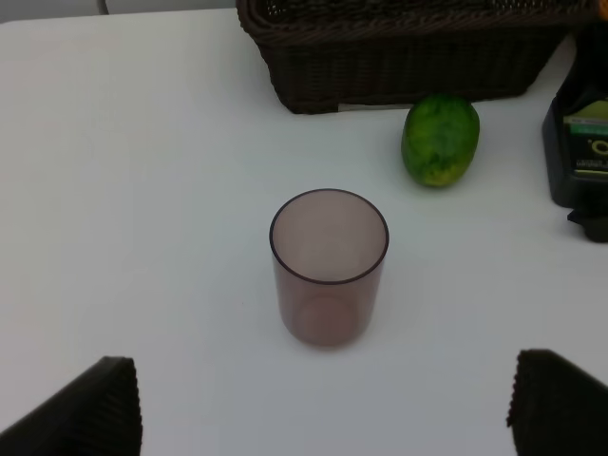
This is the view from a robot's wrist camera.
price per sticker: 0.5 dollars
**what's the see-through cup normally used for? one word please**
drinking

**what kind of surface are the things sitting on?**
a plain white tabletop

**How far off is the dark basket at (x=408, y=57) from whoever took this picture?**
Roughly 0.499 m

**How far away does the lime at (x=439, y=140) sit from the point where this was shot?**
Roughly 0.448 m

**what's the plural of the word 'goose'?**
it's geese

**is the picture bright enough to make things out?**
yes, it's lit well enough to see the main objects clearly.

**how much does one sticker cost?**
one sticker costs 0.5 dollars.

